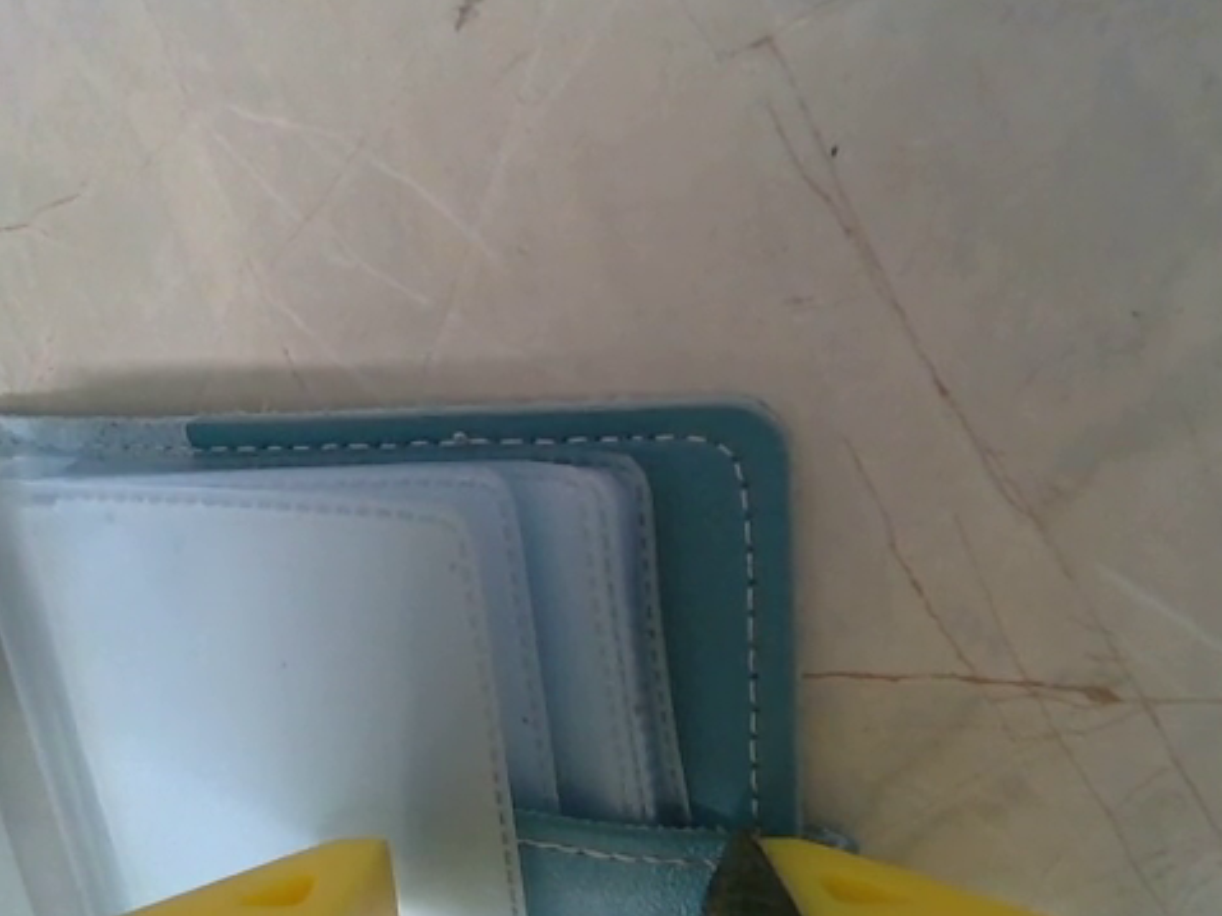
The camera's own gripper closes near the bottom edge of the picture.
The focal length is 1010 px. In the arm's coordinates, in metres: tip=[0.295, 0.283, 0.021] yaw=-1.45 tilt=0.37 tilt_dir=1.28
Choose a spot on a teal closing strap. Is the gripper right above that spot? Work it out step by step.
Teal closing strap: at (618, 912)
Where the gripper would land: (572, 880)
Gap right in the image ≈ 0.005 m
Gap up in the image ≈ -0.003 m
Image right, in the arm's axes = (cos(yaw), sin(yaw)) = (cos(-1.45), sin(-1.45)) = (0.121, -0.993)
Image up, in the arm's axes = (-sin(yaw), cos(yaw)) = (0.993, 0.121)
Move = gap right * image right + gap up * image up = 0.005 * (0.121, -0.993) + (-0.003) * (0.993, 0.121) = (-0.002, -0.005) m
New position = tip + move = (0.295, 0.283) + (-0.002, -0.005) = (0.293, 0.278) m
Length of the move = sqrt((-0.002)^2 + (-0.005)^2) = 0.005 m
Lined up (within 0.02 m)? 0.005 < 0.02, so yes
